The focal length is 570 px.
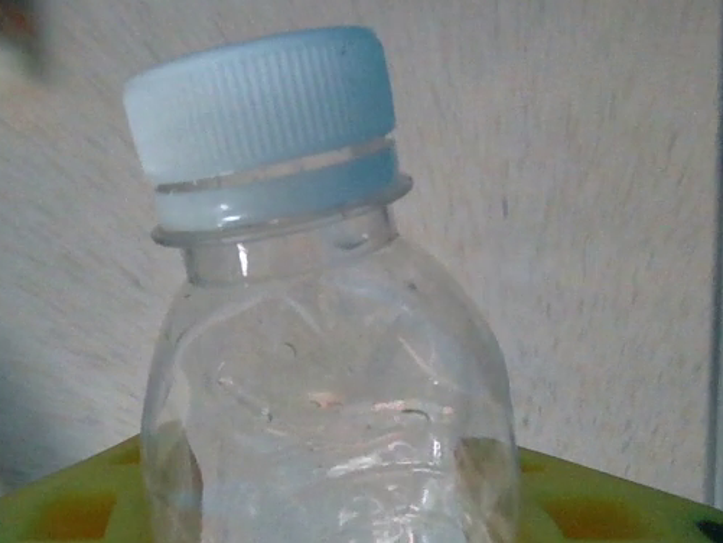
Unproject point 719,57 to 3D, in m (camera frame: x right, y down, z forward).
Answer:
(0.188, -0.113, 0.303)

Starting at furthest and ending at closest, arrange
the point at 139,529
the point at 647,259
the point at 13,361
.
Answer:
the point at 647,259 → the point at 13,361 → the point at 139,529

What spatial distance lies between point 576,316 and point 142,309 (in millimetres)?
218

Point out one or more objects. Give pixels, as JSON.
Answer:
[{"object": "clear bottle", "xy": [325, 379]}]

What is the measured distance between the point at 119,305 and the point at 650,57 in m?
0.299

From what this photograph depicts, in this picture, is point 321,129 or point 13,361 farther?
point 13,361

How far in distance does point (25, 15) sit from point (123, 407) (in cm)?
20.2

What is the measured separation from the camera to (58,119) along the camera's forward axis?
0.268 metres

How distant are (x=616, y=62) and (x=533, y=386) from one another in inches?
6.78

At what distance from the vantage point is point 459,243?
28.8 centimetres

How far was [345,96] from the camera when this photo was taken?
0.218 ft

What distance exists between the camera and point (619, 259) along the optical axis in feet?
0.970

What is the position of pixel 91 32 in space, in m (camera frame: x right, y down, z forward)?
(-0.135, -0.120, 0.270)

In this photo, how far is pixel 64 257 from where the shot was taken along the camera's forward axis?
268mm

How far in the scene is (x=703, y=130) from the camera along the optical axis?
0.301 meters

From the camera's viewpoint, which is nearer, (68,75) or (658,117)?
(68,75)

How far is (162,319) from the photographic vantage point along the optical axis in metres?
0.273

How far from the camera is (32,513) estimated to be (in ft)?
0.212
